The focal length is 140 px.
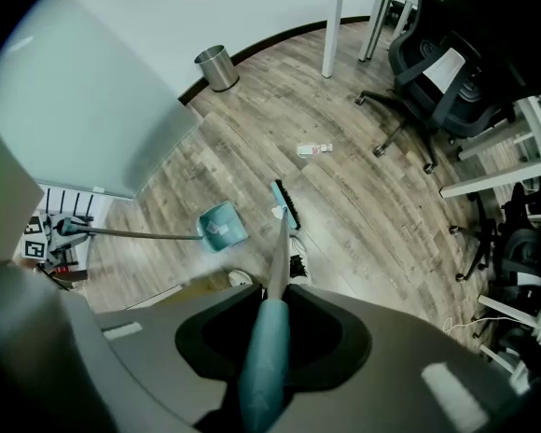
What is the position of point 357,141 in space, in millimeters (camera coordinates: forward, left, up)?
(676, -503, 438)

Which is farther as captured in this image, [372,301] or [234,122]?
[234,122]

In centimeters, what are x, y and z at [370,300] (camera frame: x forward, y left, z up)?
(62.1, -56.5, -47.7)

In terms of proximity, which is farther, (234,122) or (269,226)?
(234,122)

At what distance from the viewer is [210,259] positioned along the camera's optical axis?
2.660ft

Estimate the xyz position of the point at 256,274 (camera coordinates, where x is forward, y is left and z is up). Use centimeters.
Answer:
(75.3, 7.7, -32.7)

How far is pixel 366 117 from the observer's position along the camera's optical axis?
0.666 metres

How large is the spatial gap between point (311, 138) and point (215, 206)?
2.204ft

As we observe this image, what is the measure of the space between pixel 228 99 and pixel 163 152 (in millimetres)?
628

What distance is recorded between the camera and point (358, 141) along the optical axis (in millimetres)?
675

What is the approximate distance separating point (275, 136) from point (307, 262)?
723mm

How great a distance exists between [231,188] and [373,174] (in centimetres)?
81.5

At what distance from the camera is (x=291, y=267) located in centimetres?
62.6

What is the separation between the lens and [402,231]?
0.607 meters

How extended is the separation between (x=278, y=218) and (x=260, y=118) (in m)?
0.651

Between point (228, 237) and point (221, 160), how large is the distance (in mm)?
479

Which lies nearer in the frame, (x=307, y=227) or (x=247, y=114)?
(x=307, y=227)

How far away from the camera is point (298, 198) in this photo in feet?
2.386

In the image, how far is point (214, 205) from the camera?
818 mm

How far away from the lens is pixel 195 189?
84.9cm

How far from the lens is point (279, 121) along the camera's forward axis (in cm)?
76.5
